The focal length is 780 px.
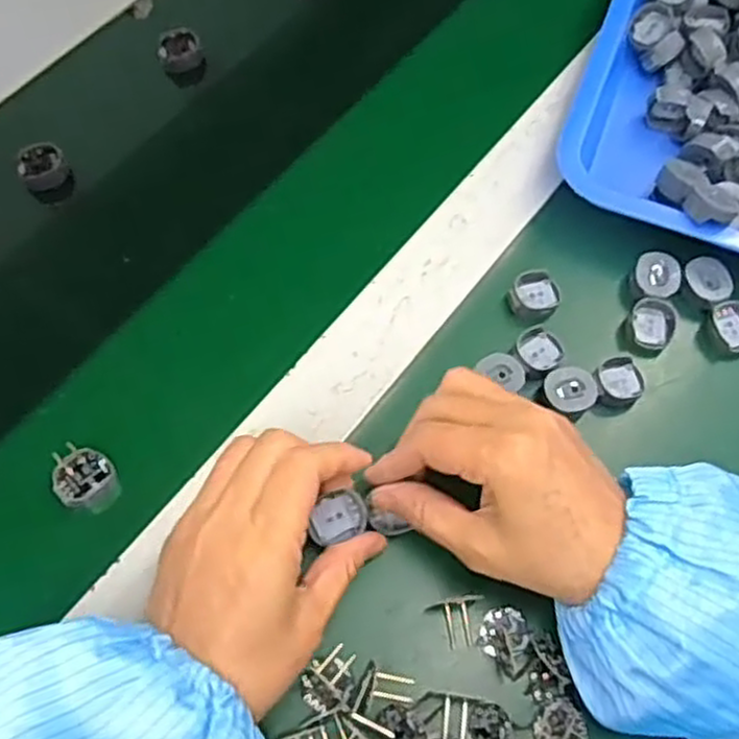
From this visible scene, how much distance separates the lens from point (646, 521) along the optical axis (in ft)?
1.06

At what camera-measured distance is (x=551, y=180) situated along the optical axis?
476 millimetres

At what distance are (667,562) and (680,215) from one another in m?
0.21

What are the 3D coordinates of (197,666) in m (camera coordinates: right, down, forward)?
(-0.066, 0.113, 0.297)

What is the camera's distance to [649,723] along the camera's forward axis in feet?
1.03

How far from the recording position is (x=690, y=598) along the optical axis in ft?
0.99

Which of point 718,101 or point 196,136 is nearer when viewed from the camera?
point 718,101

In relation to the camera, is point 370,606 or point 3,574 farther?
point 3,574

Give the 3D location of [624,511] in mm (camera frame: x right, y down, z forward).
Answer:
(109, 61, 331)

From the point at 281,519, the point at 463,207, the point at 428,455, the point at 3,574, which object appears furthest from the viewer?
the point at 463,207

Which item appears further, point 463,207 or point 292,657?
point 463,207

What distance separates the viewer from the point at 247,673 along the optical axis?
303 millimetres

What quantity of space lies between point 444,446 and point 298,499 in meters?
0.07

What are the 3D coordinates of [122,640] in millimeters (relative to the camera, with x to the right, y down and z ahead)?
(-93, 102, 293)

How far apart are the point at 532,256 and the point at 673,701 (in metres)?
0.25

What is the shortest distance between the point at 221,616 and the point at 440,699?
0.12 meters

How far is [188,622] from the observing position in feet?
1.02

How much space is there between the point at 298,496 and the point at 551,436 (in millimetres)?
111

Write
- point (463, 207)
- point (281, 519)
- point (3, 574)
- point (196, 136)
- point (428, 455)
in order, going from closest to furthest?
point (281, 519) → point (428, 455) → point (3, 574) → point (463, 207) → point (196, 136)

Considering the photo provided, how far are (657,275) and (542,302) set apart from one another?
6.8cm

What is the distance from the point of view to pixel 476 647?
36.9cm

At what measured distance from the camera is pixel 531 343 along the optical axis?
42.7 centimetres

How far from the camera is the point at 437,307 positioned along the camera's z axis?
17.46 inches
